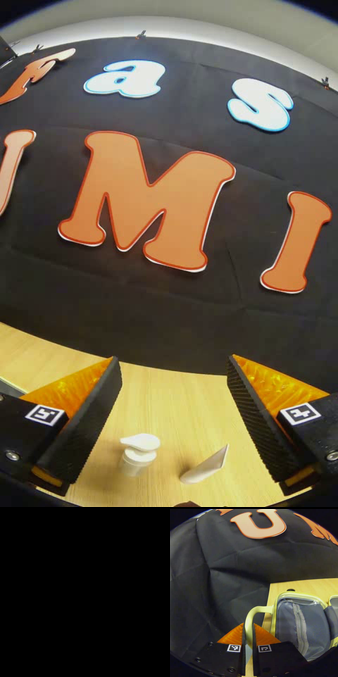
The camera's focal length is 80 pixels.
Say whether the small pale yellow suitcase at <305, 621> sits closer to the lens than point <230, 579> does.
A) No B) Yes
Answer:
B
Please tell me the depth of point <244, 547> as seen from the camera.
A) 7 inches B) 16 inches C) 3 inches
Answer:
B
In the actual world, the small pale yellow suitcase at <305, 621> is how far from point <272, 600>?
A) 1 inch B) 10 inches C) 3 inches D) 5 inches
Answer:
B
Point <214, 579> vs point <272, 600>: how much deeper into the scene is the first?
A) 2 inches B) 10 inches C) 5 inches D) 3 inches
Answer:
D
